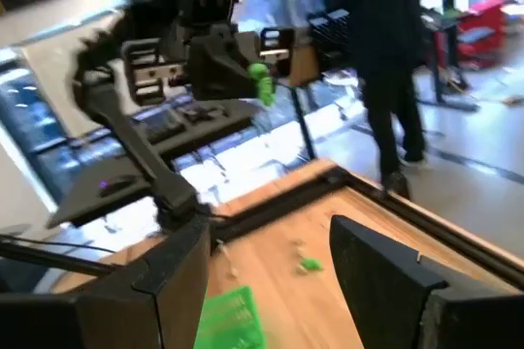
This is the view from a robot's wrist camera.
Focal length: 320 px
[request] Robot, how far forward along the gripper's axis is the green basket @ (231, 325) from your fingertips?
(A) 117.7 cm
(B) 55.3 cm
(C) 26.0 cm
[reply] C
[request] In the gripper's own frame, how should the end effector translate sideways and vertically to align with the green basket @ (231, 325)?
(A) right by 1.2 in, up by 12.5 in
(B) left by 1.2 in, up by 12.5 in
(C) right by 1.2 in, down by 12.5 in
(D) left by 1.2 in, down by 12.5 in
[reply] D
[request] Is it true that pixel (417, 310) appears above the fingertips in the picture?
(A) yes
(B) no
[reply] B
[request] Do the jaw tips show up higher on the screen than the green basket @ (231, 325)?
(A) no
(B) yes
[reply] B
